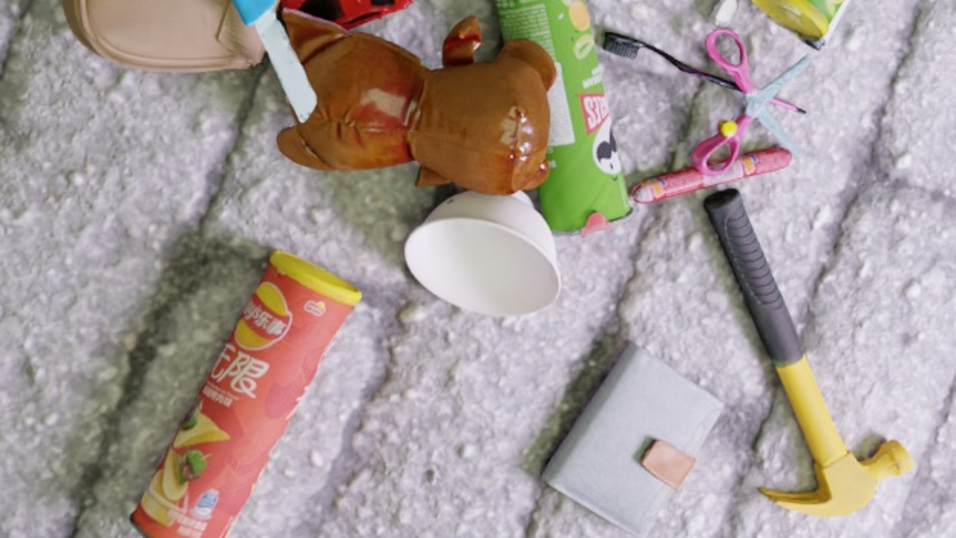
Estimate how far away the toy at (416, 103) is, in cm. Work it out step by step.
Endpoints: (277, 136), (550, 146)
Real span ≈ 19.4 cm
Span in pixels = √((550 - 277)² + (146 - 136)²) = 273 px
Focal length ≈ 1410 px
Distance from the camera = focal length × real span / span in pixels = 1410 × 19.4 / 273 = 100.2 cm
